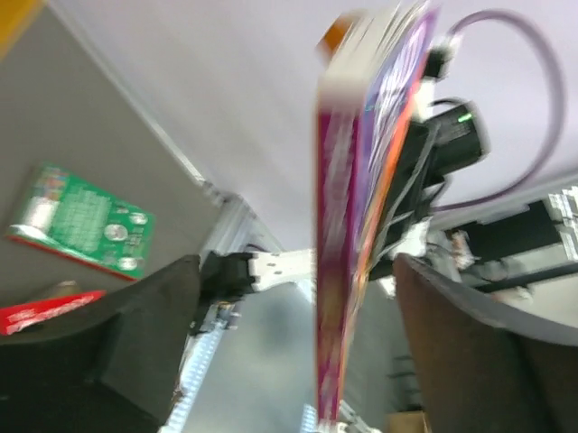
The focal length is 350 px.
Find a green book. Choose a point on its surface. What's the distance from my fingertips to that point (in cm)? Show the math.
Where the fingertips would meet: pixel (295, 262), depth: about 14.9 cm
Green book: pixel (70, 218), depth: about 54.3 cm
Forward = object depth - fingertip depth = 54.3 - 14.9 = 39.4 cm
Right of the fingertips: about -34.7 cm
Down from the fingertips: about -1.7 cm
Straight-line distance = sqrt(forward^2 + right^2 + down^2) = sqrt(39.4^2 + (-34.7)^2 + (-1.7)^2) = 52.5 cm
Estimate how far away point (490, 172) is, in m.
0.81
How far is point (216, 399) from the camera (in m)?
0.67
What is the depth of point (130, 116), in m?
0.74
